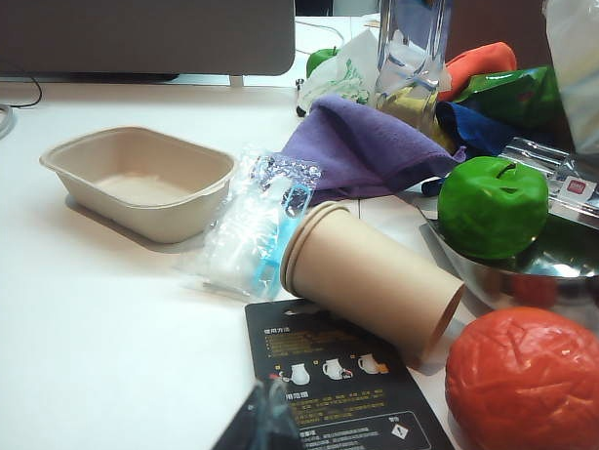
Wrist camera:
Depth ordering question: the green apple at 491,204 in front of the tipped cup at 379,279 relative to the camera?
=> No
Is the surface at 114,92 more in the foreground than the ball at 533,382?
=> No
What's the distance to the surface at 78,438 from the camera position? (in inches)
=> Estimated at 9.4 in.
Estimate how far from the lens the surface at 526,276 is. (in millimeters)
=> 262 mm from the camera.
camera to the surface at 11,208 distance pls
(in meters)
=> That's 0.442 m.
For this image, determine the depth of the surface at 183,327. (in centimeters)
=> Approximately 30.5 cm.
